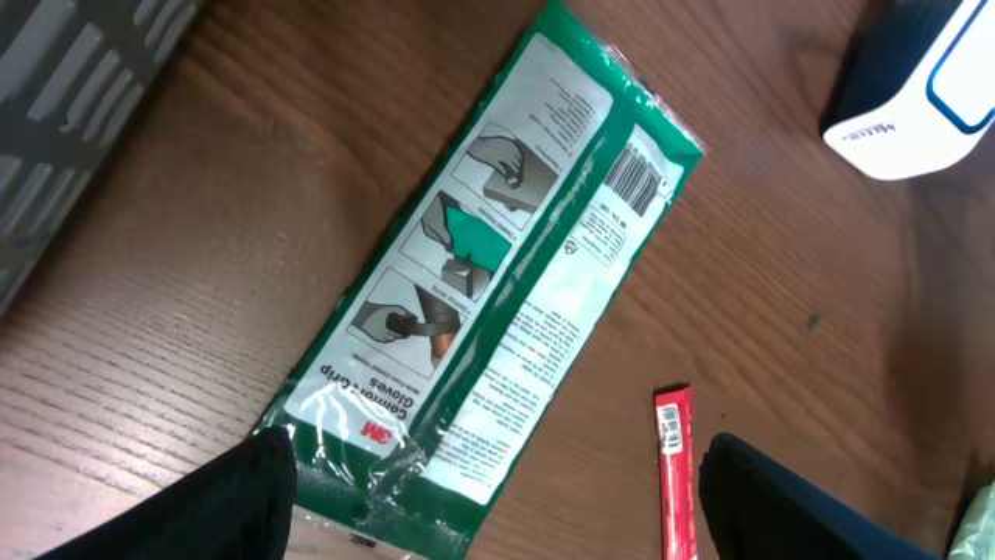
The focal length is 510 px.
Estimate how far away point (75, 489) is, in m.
0.224
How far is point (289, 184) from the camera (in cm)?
24.8
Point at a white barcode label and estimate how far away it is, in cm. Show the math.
Position in the image: (672, 437)
Edges: (667, 405), (672, 453)
Apparent size = √((672 − 667)² + (453 − 405)²) = 48 px
Actual size ≈ 3.3 cm
Distance = focal length × actual size ÷ apparent size = 510 × 3.3 ÷ 48 = 35.1 cm
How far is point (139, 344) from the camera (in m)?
0.229
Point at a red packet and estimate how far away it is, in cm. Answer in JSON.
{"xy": [672, 402], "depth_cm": 34.2}
